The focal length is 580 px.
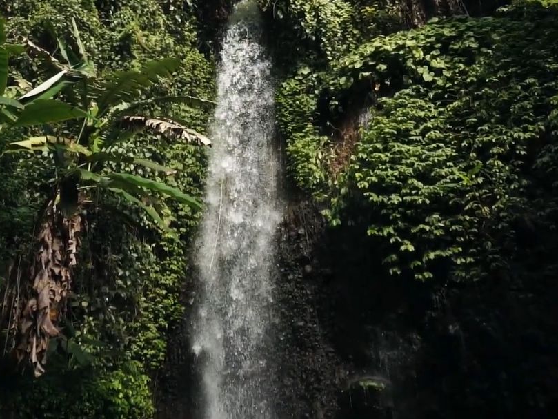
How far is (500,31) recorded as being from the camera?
9.02 metres

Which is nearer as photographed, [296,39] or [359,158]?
[359,158]

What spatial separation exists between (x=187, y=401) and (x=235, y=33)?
772 centimetres

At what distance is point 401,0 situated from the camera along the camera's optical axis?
10899mm

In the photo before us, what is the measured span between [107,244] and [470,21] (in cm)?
669

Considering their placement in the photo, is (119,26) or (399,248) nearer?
(399,248)

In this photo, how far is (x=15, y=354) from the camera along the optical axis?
6172 mm

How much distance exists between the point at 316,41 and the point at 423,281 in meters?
5.51

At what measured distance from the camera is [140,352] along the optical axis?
8702 mm

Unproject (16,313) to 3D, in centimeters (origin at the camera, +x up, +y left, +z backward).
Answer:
(-112, 285, -630)

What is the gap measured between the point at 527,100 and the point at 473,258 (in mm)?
2383

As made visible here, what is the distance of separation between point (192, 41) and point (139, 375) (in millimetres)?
7097

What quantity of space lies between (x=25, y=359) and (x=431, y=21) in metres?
8.05

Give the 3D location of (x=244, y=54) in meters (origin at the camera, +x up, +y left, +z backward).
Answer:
(3.25, 0.72, -12.24)

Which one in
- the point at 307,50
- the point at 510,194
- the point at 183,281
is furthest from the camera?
the point at 307,50

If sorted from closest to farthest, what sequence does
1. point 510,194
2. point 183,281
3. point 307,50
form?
point 510,194 → point 183,281 → point 307,50

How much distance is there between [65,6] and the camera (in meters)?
10.2

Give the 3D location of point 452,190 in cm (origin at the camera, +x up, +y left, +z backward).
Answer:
(26, -234, -791)

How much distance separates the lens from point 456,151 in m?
8.31

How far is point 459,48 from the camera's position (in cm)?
919

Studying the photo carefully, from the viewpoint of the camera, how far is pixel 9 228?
23.2 feet

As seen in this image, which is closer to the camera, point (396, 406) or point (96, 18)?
point (396, 406)

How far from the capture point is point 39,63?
357 inches
